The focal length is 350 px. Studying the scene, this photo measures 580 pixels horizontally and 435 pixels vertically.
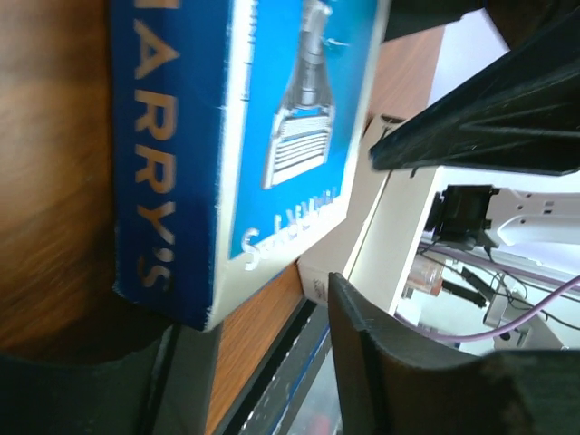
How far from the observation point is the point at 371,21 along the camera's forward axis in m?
0.14

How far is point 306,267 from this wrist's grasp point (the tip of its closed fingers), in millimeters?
92

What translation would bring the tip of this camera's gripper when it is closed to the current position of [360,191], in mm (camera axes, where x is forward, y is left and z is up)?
(118, -57, 46)

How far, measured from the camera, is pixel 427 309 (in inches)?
124.69

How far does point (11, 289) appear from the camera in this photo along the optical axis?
78 mm

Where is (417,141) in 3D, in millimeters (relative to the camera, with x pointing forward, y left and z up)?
(131, -45, 29)

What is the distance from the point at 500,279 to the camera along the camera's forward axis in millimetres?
838

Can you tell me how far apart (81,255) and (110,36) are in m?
0.05

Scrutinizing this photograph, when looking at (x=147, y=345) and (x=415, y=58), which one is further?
(x=415, y=58)

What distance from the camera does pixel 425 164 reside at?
14.6cm

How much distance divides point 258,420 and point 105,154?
235 millimetres

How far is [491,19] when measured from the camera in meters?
0.17

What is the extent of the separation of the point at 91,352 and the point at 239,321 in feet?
0.41

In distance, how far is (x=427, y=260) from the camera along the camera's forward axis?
0.88 metres

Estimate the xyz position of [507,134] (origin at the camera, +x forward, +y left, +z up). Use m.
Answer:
(0.134, -0.081, 0.033)

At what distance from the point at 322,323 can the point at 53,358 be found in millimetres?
281

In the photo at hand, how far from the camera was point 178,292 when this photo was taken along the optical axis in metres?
0.09

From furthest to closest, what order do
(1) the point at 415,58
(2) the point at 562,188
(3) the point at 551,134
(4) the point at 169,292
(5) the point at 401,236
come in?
(2) the point at 562,188 > (1) the point at 415,58 > (5) the point at 401,236 > (3) the point at 551,134 > (4) the point at 169,292

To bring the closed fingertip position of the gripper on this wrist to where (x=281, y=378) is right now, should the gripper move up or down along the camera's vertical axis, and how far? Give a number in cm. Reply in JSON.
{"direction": "down", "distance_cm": 10.2}

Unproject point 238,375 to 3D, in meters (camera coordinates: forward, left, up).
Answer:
(0.208, 0.034, -0.092)

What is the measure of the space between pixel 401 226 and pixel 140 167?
0.667 ft

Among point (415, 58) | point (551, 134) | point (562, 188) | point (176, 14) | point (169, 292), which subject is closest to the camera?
point (176, 14)

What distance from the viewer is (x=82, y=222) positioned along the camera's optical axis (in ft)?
0.29

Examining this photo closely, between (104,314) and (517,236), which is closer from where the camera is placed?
(104,314)

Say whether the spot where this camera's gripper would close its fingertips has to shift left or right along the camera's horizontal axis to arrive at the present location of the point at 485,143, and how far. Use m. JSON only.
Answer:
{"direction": "right", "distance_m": 0.083}

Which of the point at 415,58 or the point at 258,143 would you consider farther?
the point at 415,58
